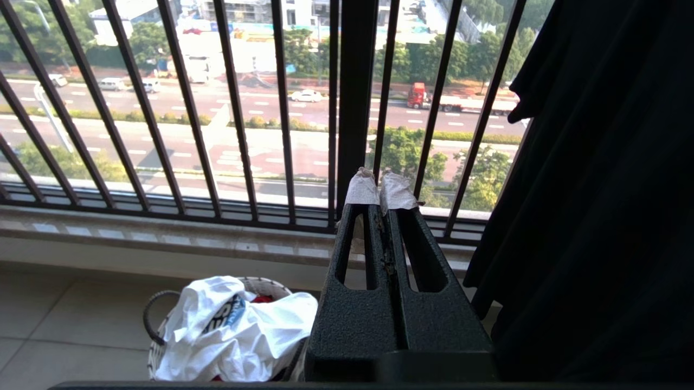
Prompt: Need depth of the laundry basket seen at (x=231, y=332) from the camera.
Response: 80.4 cm

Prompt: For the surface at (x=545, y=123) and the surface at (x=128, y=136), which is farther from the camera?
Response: the surface at (x=128, y=136)

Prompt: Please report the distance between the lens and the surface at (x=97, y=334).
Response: 118.3 cm

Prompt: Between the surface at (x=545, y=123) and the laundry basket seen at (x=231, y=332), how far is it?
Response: 74.9 cm

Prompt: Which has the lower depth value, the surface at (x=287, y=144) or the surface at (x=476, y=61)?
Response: the surface at (x=476, y=61)

